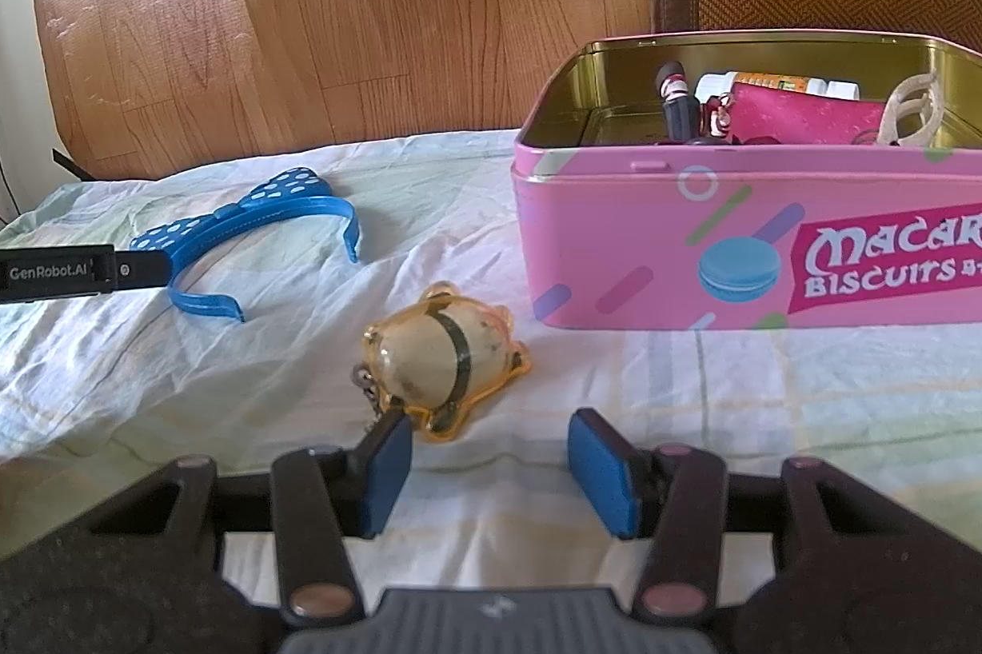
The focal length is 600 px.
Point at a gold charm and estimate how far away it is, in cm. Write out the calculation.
Position in the image: (449, 349)
Endpoints: (378, 413), (495, 306)
Size in pixels = sqrt((495 - 378)^2 + (413 - 306)^2) = 159 px
True size ≈ 5.1 cm
Depth = focal length * true size / size in pixels = 600 * 5.1 / 159 = 19.2 cm
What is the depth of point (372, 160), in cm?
47.3
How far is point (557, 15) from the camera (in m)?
0.46
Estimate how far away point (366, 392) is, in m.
0.19
